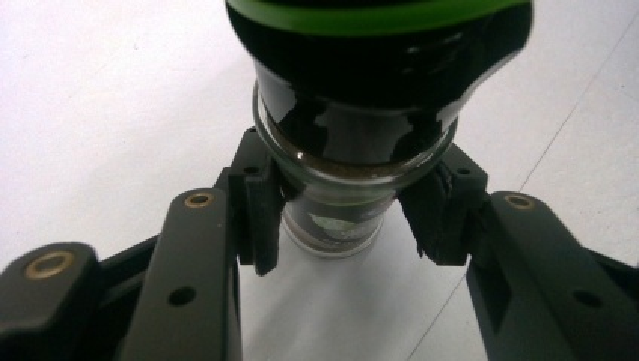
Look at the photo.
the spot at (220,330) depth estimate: 0.033 meters
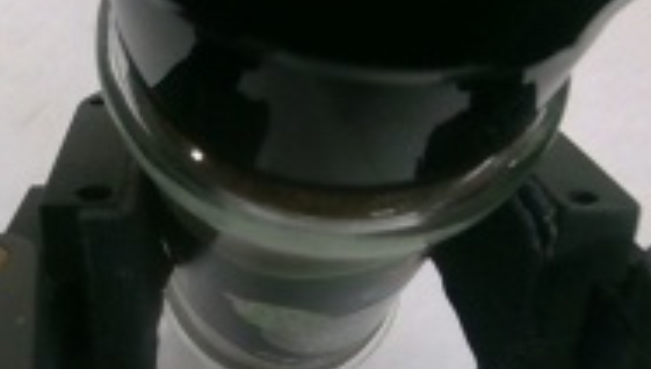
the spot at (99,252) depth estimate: 0.079 meters
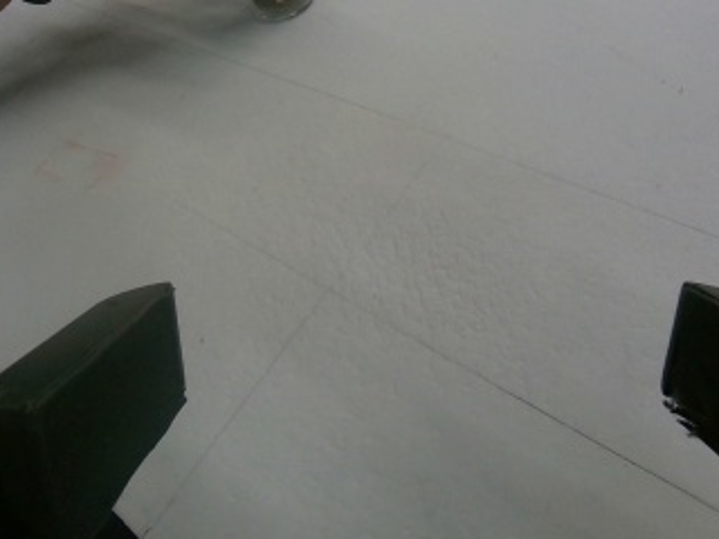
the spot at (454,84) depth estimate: 0.247 meters
